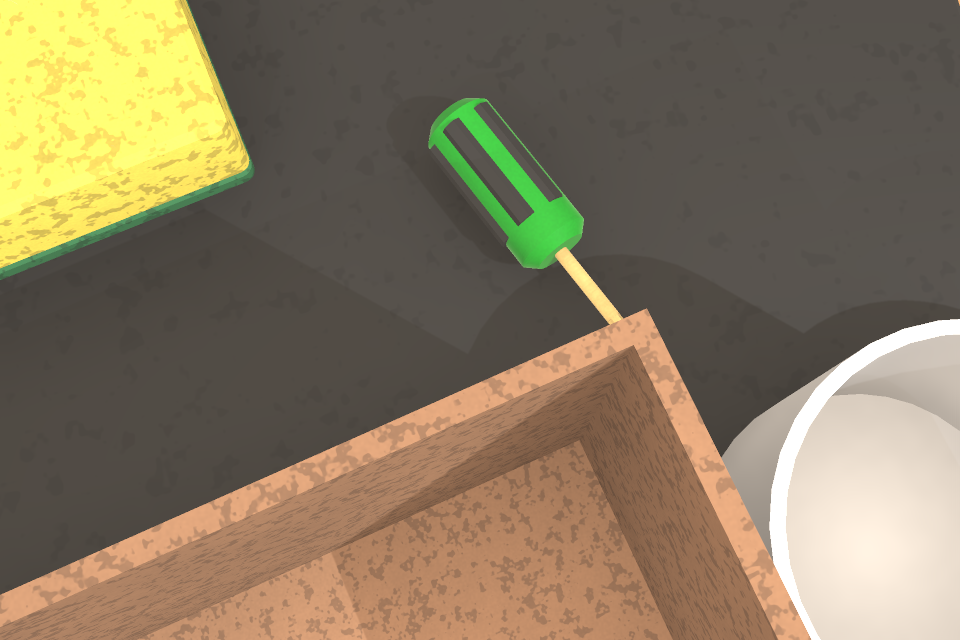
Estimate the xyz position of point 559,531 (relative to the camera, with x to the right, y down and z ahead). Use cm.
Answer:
(2.0, 5.3, 28.0)

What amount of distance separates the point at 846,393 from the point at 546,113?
10.9 cm

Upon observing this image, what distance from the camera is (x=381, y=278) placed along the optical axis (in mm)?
299

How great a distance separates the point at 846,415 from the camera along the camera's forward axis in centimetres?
28.5

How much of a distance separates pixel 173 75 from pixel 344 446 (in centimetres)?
14.2

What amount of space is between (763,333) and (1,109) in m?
0.20

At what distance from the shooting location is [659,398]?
17.0 cm

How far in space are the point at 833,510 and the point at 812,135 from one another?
0.10 m

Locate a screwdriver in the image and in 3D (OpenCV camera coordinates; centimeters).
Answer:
(511, 191), at (0.8, -3.2, 28.2)

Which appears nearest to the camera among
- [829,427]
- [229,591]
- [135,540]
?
[135,540]

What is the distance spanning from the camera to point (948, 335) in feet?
0.71

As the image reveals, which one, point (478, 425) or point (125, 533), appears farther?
point (125, 533)

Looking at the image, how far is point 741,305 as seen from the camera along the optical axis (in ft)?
0.97

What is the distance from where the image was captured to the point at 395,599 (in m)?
0.28

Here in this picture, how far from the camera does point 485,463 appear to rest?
0.24 metres

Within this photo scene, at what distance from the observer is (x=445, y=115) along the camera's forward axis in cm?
28.9

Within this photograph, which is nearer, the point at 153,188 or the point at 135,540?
the point at 135,540

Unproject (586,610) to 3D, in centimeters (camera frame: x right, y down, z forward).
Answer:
(2.6, 7.1, 27.6)
